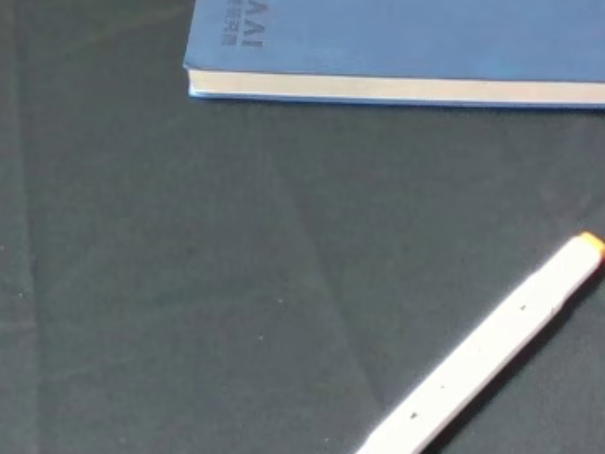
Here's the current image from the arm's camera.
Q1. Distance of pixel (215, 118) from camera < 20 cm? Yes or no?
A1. no

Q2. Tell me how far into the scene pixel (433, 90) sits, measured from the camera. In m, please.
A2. 0.414 m

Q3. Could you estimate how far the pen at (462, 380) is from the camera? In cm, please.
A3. 33.7 cm

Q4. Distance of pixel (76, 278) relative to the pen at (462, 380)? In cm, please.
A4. 15.2 cm

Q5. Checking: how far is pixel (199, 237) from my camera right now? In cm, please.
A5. 40.4 cm

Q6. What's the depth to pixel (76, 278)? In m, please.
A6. 0.396 m

